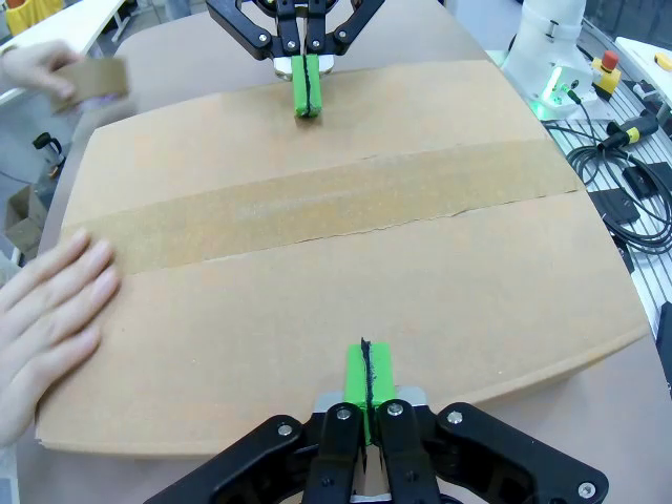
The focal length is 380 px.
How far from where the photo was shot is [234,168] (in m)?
0.219

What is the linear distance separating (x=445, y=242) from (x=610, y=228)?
1.446 feet

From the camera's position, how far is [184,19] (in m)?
0.587

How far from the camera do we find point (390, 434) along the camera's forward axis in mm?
93

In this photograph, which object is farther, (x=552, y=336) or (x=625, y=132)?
(x=625, y=132)

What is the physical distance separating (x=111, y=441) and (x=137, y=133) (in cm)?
21.6

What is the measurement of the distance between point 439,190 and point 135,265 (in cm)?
17.6

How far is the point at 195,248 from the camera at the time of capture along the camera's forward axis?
0.636ft

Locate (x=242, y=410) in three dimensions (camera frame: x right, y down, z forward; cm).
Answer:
(-3.9, 6.6, 15.1)

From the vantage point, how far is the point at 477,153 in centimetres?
22.1

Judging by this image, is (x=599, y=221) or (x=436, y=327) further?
(x=599, y=221)

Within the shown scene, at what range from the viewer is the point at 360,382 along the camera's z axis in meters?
0.123

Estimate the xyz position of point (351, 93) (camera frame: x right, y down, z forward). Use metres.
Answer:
(0.013, -0.116, 0.256)

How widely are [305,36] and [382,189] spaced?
115mm

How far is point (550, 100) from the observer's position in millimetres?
591

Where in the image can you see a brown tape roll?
(92, 79)

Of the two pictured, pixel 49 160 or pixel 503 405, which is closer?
pixel 503 405

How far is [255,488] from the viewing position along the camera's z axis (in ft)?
0.287
